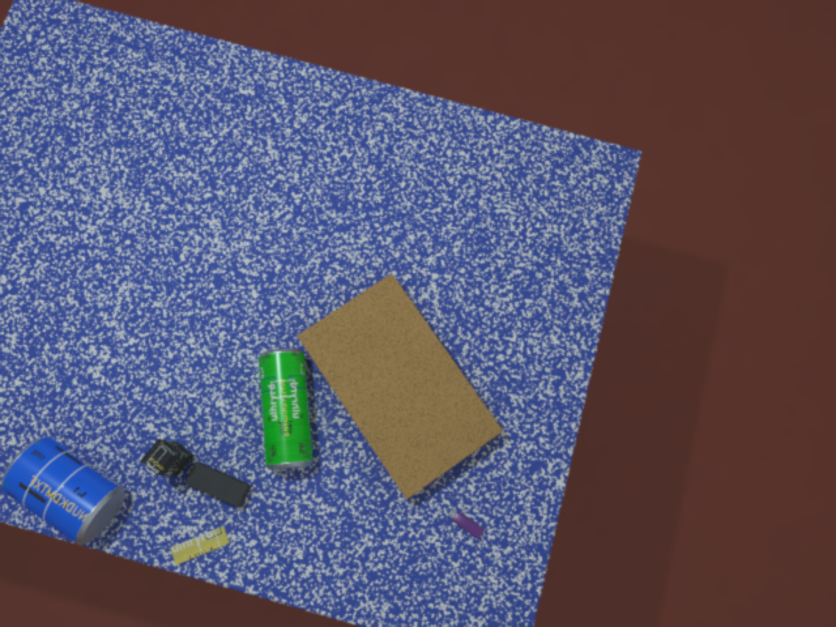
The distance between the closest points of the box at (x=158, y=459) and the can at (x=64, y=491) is 4.2 cm.
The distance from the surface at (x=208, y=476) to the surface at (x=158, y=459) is 7.4 cm.
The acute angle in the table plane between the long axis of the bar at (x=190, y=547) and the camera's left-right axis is 22 degrees.
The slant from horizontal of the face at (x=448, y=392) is 0 degrees.
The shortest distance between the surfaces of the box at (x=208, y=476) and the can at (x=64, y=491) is 6.6 cm.
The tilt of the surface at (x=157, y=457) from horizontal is 0 degrees.
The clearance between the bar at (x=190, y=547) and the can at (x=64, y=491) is 7.3 cm.
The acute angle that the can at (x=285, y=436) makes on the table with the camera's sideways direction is 84 degrees.
